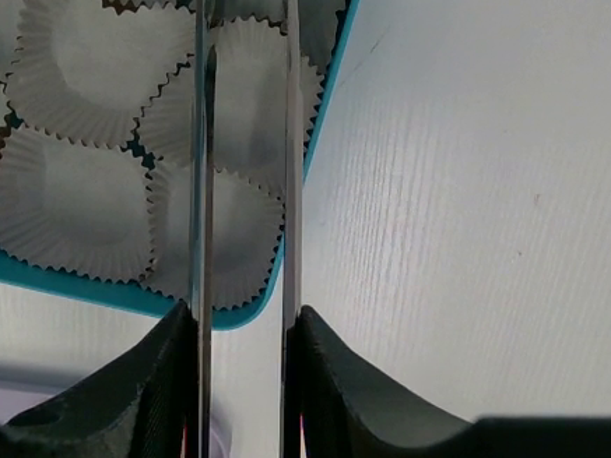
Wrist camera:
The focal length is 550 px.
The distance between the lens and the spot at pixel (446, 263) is 28.6cm.
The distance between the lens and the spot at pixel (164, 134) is 22.7cm.
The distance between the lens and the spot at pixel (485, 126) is 26.7cm.
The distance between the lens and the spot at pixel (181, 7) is 21.1cm.
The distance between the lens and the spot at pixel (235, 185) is 23.6cm.
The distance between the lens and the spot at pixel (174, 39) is 21.9cm.
